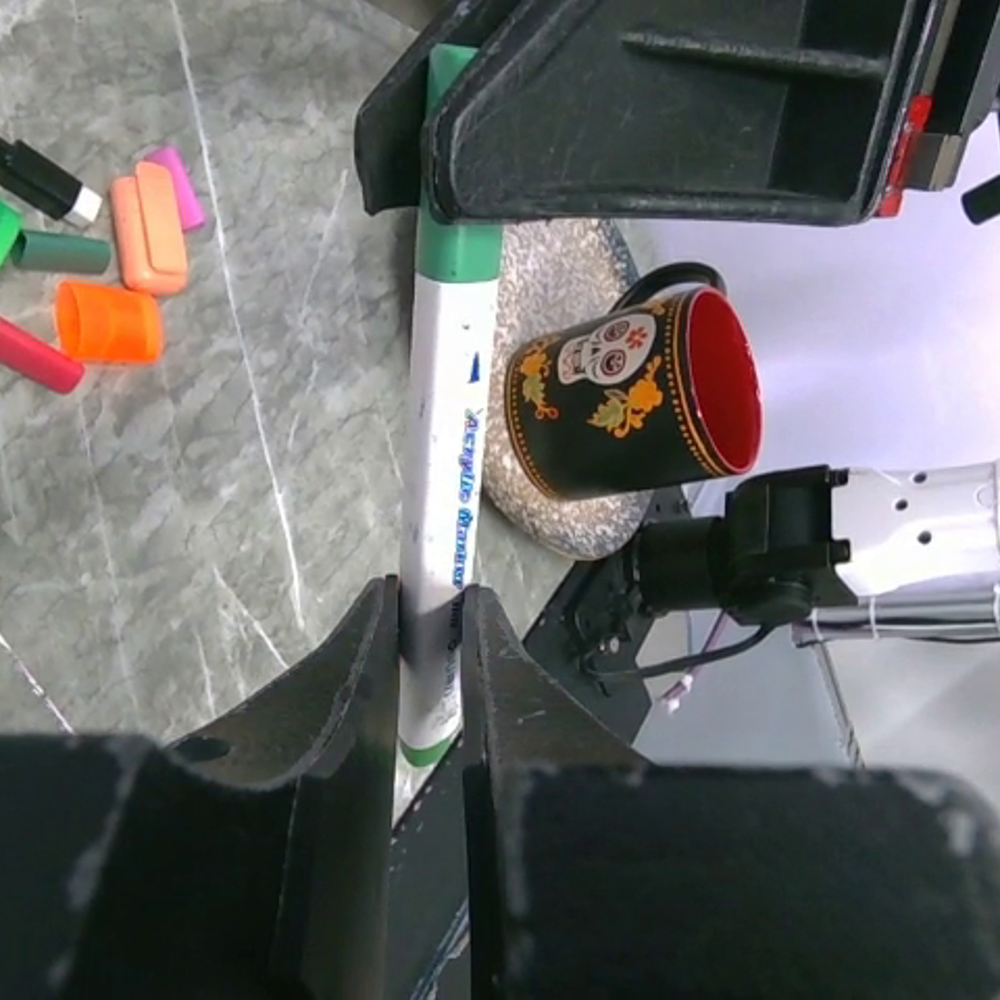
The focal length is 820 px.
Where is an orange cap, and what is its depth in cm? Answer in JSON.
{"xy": [105, 323], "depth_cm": 27.8}
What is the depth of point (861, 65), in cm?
12.3
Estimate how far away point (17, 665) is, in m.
0.25
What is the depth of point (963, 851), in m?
0.03
